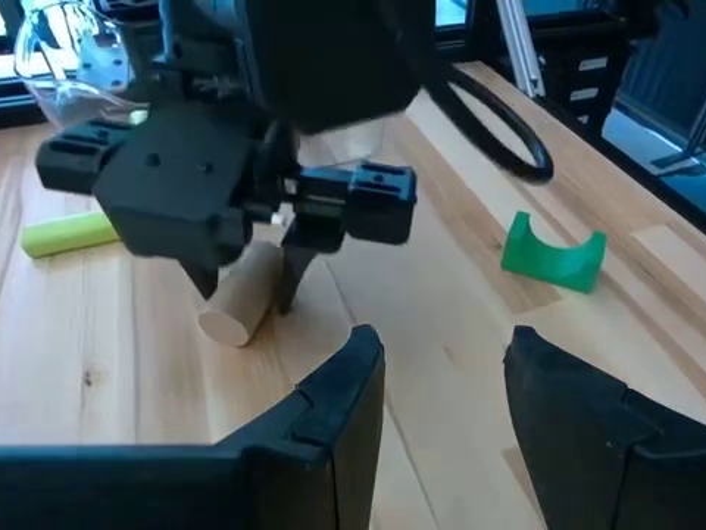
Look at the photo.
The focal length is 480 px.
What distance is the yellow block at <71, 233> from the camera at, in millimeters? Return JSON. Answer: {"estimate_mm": 345}
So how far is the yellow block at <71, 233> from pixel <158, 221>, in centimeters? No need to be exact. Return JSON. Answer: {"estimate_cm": 21}
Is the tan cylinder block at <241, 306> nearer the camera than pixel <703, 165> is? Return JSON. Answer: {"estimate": true}
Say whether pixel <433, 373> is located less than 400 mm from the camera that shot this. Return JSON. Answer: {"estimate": true}
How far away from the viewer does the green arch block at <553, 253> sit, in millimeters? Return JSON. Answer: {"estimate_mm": 311}
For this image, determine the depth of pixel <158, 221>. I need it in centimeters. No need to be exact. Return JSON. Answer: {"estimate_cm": 18}
